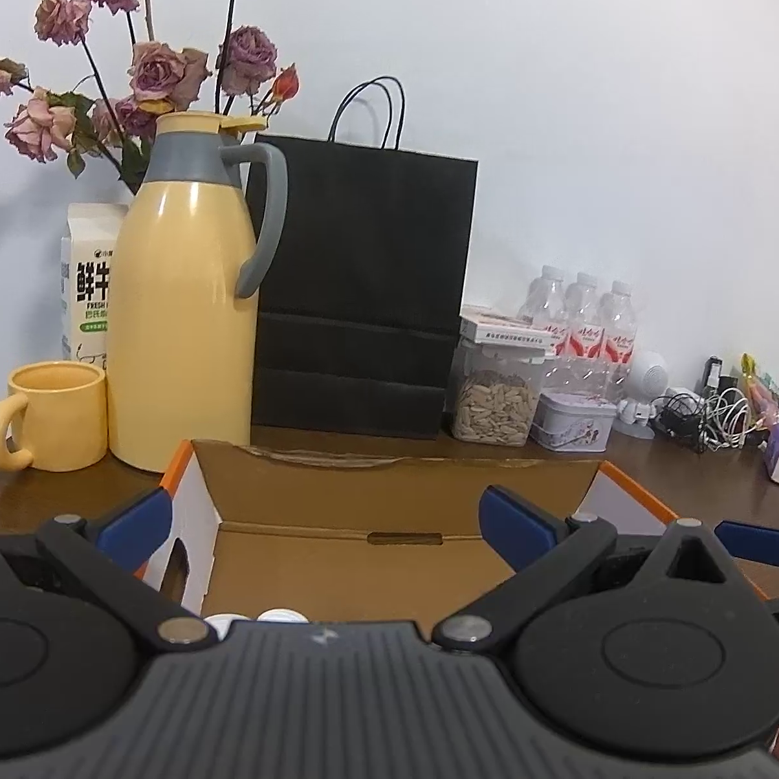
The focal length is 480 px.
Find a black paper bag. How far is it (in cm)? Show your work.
Location: (360, 301)
Endpoints: (362, 433), (367, 148)
Apparent size = sqrt((367 - 362)^2 + (433 - 148)^2) = 285 px
True size: about 32.2 cm
Distance from the camera = focal length * true size / apparent size = 480 * 32.2 / 285 = 54.2 cm
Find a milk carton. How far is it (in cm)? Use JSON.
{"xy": [90, 237], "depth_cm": 42.9}
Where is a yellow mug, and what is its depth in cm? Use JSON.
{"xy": [54, 406], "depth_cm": 35.7}
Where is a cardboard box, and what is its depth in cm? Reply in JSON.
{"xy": [330, 537], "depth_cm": 33.8}
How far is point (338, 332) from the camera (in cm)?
53.1
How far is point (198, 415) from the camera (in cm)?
40.1
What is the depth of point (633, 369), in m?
0.630
